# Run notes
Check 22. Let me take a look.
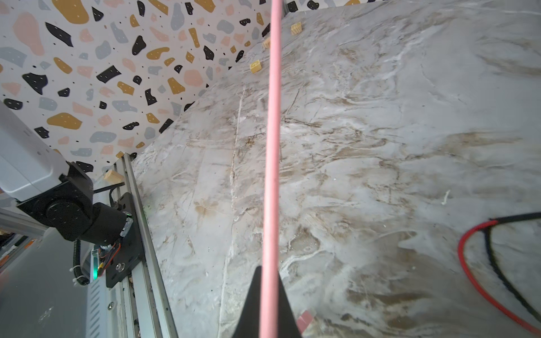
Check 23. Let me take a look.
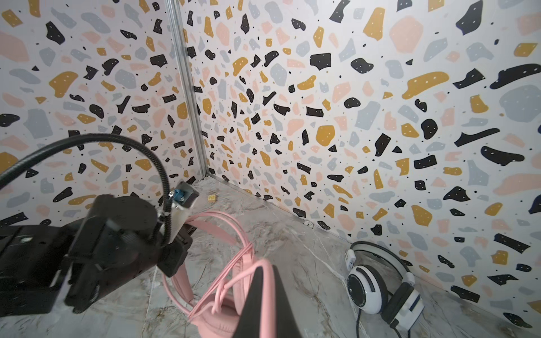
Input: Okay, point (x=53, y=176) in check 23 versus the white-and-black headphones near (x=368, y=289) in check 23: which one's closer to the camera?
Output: white-and-black headphones near (x=368, y=289) in check 23
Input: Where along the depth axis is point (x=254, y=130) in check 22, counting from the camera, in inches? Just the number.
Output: 15.2
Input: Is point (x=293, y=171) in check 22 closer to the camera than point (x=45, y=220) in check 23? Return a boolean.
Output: True
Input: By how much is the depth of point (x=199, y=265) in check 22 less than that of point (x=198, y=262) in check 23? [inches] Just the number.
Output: 12.4
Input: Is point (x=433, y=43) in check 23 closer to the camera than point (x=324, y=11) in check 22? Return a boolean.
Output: True
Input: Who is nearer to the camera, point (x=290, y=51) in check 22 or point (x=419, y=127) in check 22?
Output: point (x=419, y=127) in check 22
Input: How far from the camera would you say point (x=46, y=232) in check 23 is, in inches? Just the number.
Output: 8.8
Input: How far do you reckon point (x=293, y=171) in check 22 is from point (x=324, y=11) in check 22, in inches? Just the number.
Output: 20.7
